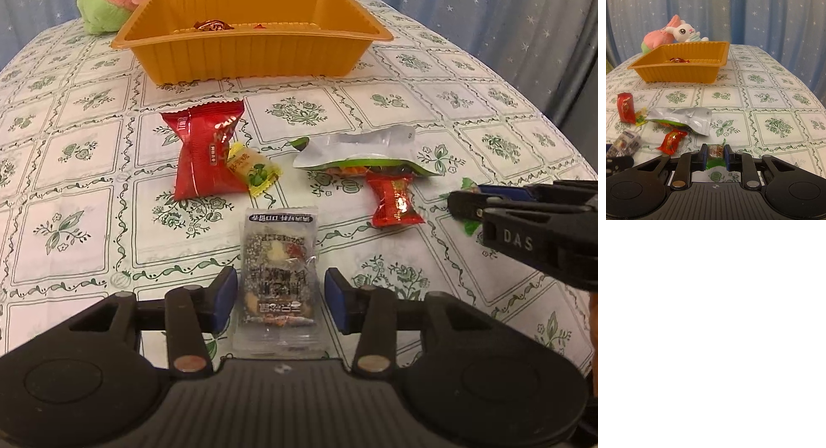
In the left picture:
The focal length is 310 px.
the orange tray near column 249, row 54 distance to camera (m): 0.273
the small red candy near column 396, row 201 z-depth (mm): 190
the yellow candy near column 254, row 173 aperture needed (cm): 2.4
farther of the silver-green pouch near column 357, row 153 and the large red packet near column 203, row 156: silver-green pouch
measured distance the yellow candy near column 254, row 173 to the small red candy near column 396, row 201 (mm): 94
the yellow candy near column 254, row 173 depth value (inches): 8.1
